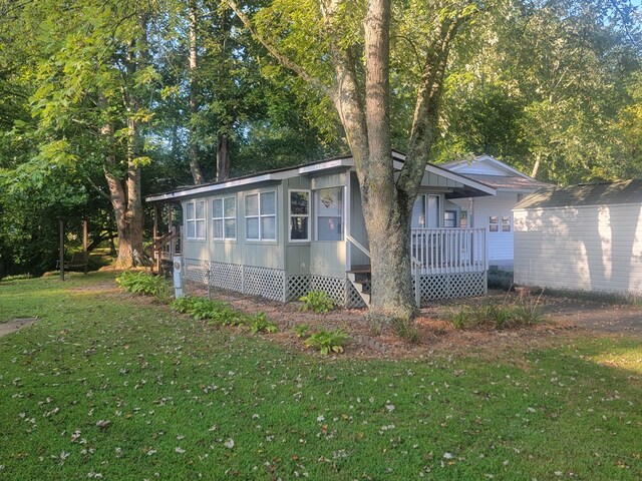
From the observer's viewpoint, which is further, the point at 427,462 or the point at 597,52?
the point at 597,52

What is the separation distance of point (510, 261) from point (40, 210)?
19.3 m

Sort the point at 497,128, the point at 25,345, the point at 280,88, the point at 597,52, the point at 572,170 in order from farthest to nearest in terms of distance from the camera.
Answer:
the point at 572,170, the point at 497,128, the point at 280,88, the point at 597,52, the point at 25,345

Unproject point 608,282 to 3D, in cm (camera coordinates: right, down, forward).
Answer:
(707, 102, 1235)

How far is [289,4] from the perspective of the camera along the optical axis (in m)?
10.3

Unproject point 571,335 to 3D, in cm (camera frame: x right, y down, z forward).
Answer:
(401, 152, 804)

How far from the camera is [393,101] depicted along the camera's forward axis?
629 inches

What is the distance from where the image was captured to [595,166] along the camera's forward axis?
2959cm

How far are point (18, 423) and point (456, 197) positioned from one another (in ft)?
41.0

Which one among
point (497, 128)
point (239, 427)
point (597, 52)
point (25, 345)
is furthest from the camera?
point (497, 128)

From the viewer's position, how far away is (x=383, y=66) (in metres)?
8.14

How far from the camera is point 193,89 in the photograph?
19.4 m

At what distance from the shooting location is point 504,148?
89.5ft

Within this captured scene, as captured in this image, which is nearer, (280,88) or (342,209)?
(342,209)

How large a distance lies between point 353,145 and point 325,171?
3.02 metres

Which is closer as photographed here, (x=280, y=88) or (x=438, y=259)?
(x=438, y=259)

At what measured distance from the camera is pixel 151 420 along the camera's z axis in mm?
4469

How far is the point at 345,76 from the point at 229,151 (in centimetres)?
1368

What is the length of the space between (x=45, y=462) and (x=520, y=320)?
7.17 metres

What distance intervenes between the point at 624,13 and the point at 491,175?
1223cm

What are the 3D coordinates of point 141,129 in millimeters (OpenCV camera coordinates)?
(-6103, -3778, 17109)

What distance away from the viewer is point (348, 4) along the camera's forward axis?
888 centimetres

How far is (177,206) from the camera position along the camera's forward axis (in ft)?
84.9
